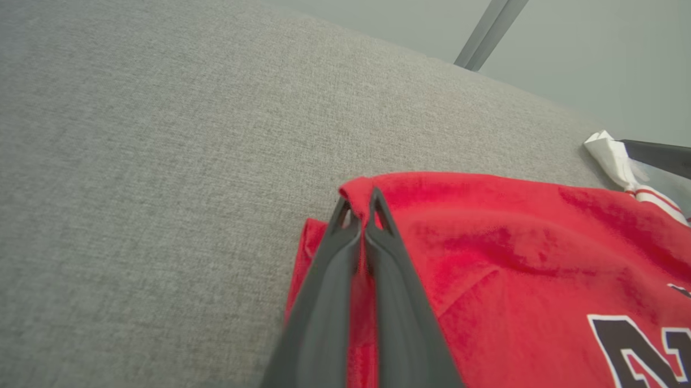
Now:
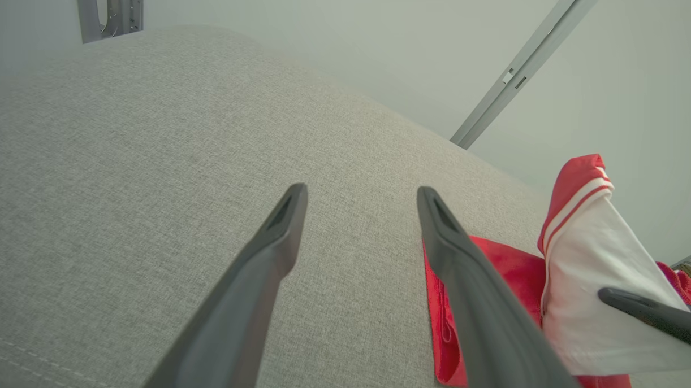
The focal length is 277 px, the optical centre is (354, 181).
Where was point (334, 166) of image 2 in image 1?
[240, 247]
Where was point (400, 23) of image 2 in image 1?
out of view
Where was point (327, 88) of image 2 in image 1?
[230, 24]
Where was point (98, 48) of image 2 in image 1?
out of view
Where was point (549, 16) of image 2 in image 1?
out of view
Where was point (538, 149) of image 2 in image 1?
[572, 51]
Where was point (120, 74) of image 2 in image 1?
out of view
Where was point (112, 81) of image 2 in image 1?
out of view
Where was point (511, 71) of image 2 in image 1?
out of view
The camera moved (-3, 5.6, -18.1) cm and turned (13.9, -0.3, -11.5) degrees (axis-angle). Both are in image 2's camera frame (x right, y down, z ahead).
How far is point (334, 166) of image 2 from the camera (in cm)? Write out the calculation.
Same point in image 1: (240, 247)
Lens distortion: small
Without the rotation = (240, 247) rotated by (-13.9, 0.3, 11.5) degrees = (214, 296)
Shift in y = 296 - 166 = 130 px
Pixels from centre = 296 - 181 = 115 px
Depth = (focal length * move down - pixels from centre * move ahead) / shift = (277 * 5.6 - 115 * (-18.1)) / 130 = (1551.2 - (-2081.5)) / 130 = 3632.7 / 130 = 27.9 cm
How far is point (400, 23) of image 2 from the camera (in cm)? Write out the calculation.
Same point in image 1: out of view, so can't triangulate
Depth by eye: about 62.8 cm
